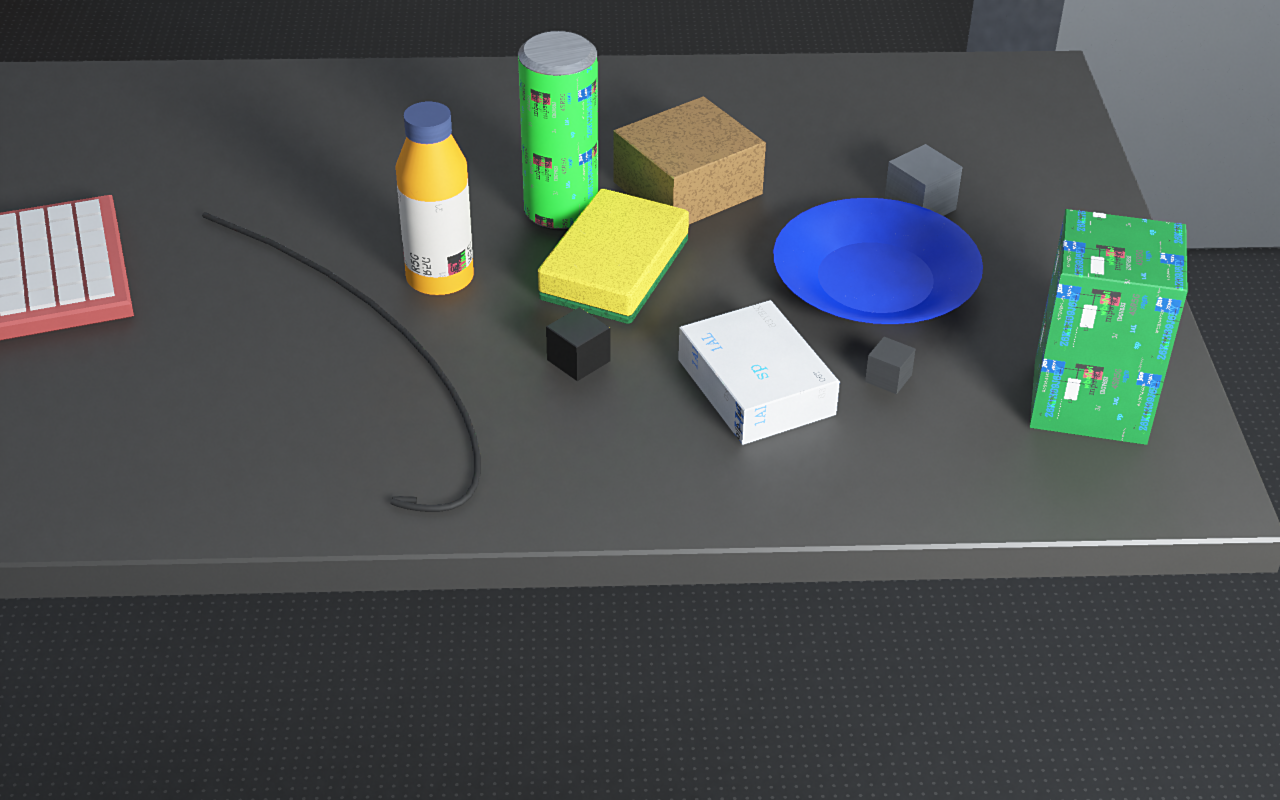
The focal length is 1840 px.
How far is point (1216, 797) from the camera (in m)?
1.71
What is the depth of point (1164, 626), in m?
1.86
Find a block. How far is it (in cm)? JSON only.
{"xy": [924, 180], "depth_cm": 128.8}
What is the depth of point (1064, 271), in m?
1.07
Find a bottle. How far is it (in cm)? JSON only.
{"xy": [434, 203], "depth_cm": 119.5}
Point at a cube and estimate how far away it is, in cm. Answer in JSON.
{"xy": [578, 344], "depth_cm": 116.2}
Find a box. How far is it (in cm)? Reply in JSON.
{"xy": [1109, 325], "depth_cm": 108.6}
